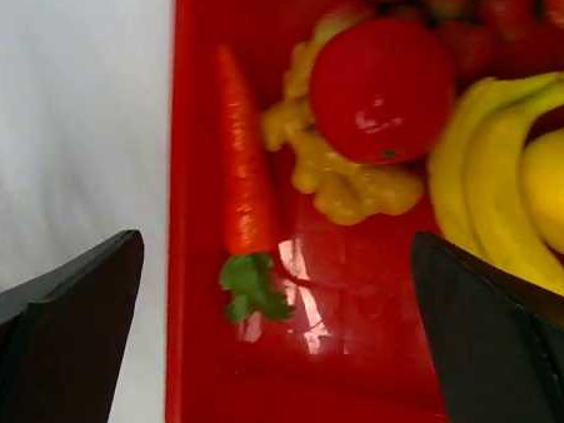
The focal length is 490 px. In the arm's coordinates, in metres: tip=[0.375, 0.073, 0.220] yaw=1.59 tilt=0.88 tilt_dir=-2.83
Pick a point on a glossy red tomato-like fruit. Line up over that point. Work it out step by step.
Glossy red tomato-like fruit: pixel (382, 93)
Spot straight below the gripper: (369, 198)
Gap right in the picture ~ 0.017 m
Gap up in the picture ~ 0.058 m
Picture right, in the arm's axes = (cos(yaw), sin(yaw)) = (cos(1.59), sin(1.59)) = (-0.019, 1.000)
Picture up, in the arm's axes = (-sin(yaw), cos(yaw)) = (-1.000, -0.019)
Move = gap right * picture right + gap up * picture up = 0.017 * (-0.019, 1.000) + 0.058 * (-1.000, -0.019) = (-0.058, 0.016) m
New position = tip + move = (0.375, 0.073) + (-0.058, 0.016) = (0.317, 0.089) m
Length of the move = sqrt((-0.058)**2 + 0.016**2) = 0.060 m
Lined up before moving (within 0.02 m)? 0.060 >= 0.02, so no
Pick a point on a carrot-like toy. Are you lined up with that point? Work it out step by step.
Carrot-like toy: pixel (251, 205)
Spot straight below the gripper: (369, 198)
Gap right in the picture ~ -0.075 m
Gap up in the picture ~ -0.006 m
Picture right, in the arm's axes = (cos(yaw), sin(yaw)) = (cos(1.59), sin(1.59)) = (-0.019, 1.000)
Picture up, in the arm's axes = (-sin(yaw), cos(yaw)) = (-1.000, -0.019)
Move = gap right * picture right + gap up * picture up = -0.075 * (-0.019, 1.000) + (-0.006) * (-1.000, -0.019) = (0.007, -0.075) m
New position = tip + move = (0.375, 0.073) + (0.007, -0.075) = (0.382, -0.002) m
Length of the move = sqrt(0.007**2 + (-0.075)**2) = 0.075 m
Lined up (within 0.02 m)? 0.075 >= 0.02, so no
